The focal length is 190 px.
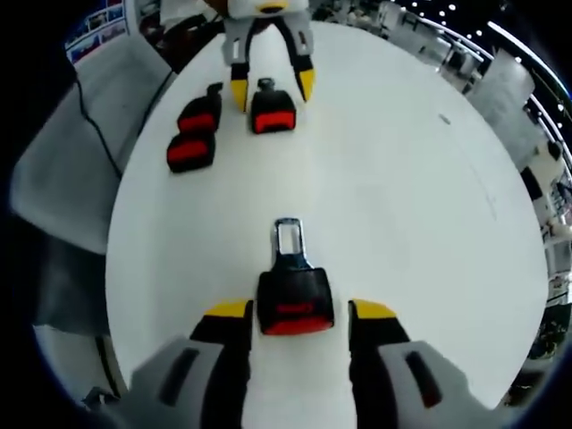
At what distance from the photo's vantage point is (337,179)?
19.1 centimetres

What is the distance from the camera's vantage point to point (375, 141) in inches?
8.76

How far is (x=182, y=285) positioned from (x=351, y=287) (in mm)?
148

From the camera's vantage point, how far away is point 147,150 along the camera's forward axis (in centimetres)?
19.7

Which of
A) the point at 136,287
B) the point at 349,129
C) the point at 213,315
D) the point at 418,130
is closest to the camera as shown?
the point at 213,315

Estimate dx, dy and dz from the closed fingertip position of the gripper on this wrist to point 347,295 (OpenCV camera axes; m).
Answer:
(0.043, 0.003, 0.022)

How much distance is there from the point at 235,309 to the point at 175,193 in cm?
14.6

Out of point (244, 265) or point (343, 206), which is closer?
point (244, 265)

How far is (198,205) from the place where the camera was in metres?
0.170

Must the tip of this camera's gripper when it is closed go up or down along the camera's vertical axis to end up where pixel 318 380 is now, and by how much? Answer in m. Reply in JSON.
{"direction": "down", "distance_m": 0.075}

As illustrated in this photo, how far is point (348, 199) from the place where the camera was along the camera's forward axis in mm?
182

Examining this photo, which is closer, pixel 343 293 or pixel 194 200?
pixel 343 293

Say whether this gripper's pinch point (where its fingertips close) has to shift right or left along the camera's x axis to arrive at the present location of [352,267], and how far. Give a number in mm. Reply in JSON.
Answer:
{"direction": "right", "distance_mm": 49}

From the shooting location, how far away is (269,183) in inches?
7.22

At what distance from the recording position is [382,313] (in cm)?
8.4

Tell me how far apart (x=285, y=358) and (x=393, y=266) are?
0.128 metres

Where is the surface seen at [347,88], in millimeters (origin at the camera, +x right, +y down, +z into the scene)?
(101, -240, 279)

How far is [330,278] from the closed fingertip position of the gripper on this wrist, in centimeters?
4.0

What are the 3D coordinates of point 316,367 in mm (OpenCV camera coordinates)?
(20, 124, 121)

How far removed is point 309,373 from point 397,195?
0.200 m

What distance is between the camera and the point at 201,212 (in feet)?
0.548

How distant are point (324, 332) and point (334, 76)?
423 millimetres

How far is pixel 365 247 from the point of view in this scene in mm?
165

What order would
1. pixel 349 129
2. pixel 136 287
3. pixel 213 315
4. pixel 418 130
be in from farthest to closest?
pixel 418 130 → pixel 349 129 → pixel 136 287 → pixel 213 315

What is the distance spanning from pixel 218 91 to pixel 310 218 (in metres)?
0.267

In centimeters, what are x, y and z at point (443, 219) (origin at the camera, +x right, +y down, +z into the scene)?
(19.3, 0.1, 18.5)

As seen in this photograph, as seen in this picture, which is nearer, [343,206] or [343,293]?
[343,293]
